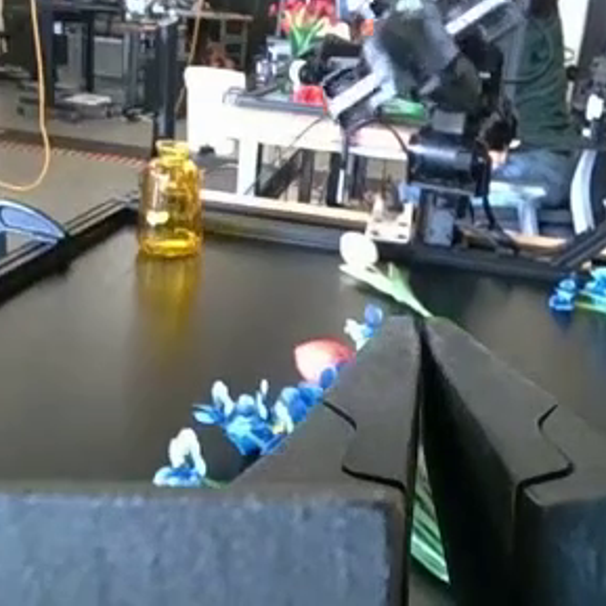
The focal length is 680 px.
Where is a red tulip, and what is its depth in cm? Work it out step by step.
Location: (311, 353)
Edges: (297, 371), (338, 341)
Span in the image = √((338 - 297)² + (371 - 341)²) = 51 px
Real span ≈ 3.4 cm
Depth = focal length · real span / span in the image = 680 · 3.4 / 51 = 45.3 cm
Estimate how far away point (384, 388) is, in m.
0.077
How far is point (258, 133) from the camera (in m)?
1.832
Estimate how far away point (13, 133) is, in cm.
488.2
